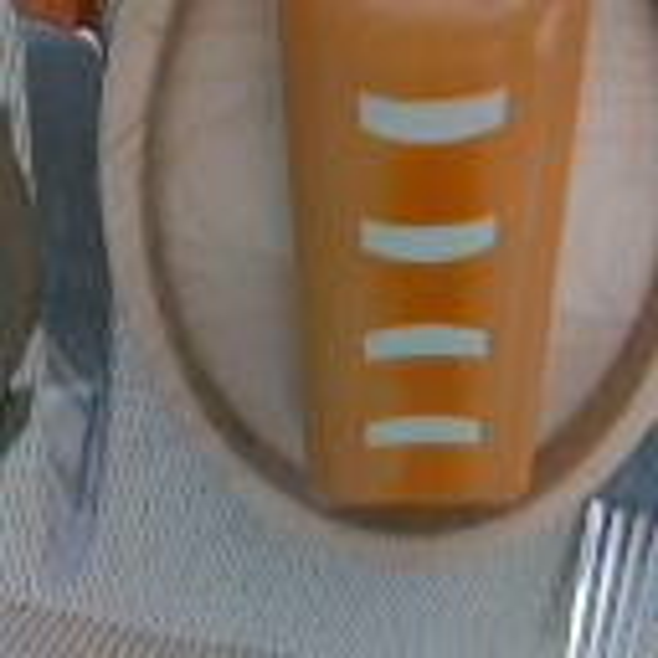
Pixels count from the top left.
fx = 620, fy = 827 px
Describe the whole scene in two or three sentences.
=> A close, slightly blurry view from above shows a tapered orange-brown object with pale crosswise marks on a light wooden plate. The plate sits on a pale woven mat, with a knife-like utensil to the left and a metal fork at the lower right. Part of a greenish object is cut off at the left edge.
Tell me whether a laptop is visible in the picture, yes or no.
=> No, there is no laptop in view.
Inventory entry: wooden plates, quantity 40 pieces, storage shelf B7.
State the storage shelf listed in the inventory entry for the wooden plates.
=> The wooden plates are listed on storage shelf B7.
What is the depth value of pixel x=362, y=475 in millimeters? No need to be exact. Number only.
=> 118
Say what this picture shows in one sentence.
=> An orange-brown, loaf-like object with four pale marks rests on a round wooden plate, with cutlery on either side.
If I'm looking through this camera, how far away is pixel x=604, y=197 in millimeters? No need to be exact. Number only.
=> 130
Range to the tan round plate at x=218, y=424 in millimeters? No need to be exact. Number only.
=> 140
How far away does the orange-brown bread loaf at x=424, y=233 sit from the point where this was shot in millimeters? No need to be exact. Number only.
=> 98
